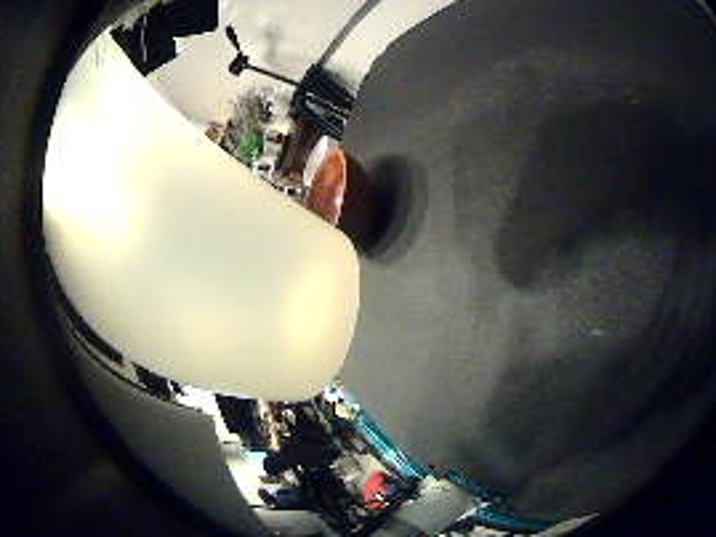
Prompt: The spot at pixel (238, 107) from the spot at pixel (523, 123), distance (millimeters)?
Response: 1415 millimeters.

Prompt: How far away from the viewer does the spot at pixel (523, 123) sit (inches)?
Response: 4.7 inches.

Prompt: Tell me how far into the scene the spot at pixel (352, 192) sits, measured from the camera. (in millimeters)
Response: 249 millimeters.

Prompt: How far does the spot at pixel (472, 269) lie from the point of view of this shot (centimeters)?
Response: 18.4 centimeters.

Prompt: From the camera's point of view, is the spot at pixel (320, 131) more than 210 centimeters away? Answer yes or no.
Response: No.

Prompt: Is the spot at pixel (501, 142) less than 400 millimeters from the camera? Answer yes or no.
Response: Yes.

